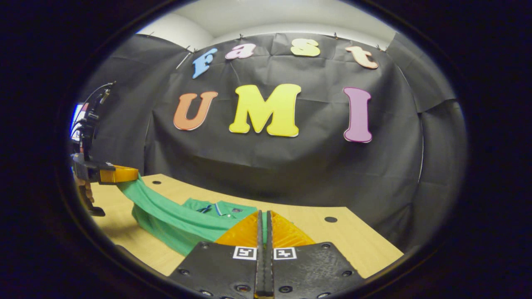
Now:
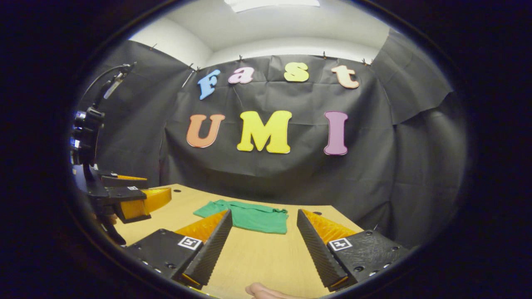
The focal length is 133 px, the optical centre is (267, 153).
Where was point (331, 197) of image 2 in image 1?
[348, 196]
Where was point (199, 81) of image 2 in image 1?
[194, 61]
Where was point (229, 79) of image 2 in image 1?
[226, 56]
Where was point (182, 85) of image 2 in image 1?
[176, 67]
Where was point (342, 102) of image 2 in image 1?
[362, 81]
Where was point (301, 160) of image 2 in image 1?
[314, 147]
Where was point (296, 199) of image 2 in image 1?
[303, 199]
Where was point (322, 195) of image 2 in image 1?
[337, 194]
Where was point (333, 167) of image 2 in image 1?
[353, 158]
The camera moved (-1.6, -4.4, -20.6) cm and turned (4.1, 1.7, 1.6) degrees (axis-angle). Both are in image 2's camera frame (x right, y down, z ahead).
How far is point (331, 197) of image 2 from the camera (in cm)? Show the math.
Same point in image 1: (348, 196)
Lens distortion: too large to triangulate
Depth by eye ≈ 73.9 cm
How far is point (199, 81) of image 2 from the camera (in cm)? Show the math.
Same point in image 1: (194, 61)
Lens distortion: too large to triangulate
Depth by eye ≈ 102.6 cm
